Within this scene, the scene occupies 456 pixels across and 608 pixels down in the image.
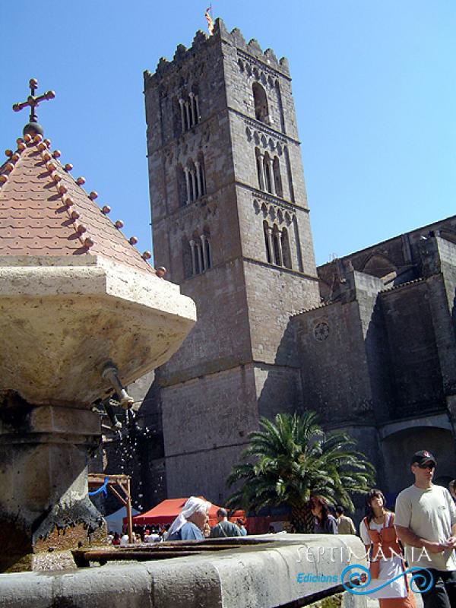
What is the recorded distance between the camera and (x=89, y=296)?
357cm

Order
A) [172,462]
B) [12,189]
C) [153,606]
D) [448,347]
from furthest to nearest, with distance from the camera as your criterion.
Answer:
[172,462] > [448,347] > [12,189] > [153,606]

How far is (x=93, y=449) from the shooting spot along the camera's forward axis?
166 inches

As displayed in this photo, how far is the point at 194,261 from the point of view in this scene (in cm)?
2800

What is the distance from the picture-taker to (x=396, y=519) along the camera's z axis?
162 inches

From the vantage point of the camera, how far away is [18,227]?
3.84m

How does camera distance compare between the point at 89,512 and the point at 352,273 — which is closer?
the point at 89,512

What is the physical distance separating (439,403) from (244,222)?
33.1ft

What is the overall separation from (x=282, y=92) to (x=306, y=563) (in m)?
31.1

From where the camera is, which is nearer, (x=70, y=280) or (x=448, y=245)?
(x=70, y=280)

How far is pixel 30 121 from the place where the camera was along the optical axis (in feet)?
16.1

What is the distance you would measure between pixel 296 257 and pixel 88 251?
25.3 metres

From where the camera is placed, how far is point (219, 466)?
957 inches

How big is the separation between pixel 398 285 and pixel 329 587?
2428 cm

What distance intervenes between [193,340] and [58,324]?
76.1 ft

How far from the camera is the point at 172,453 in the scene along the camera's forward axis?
86.4ft

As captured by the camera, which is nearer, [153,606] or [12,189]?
[153,606]

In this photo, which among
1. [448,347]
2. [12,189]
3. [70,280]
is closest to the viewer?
[70,280]

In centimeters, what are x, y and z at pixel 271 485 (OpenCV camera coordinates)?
(115, 478, 1767)

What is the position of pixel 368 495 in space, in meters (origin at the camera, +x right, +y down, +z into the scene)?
(1.06, 1.45, 5.09)

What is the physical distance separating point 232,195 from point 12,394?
23.6 metres

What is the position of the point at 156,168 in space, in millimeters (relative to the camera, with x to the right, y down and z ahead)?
(-3313, -6258, 30906)

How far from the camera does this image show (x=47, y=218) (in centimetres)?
396
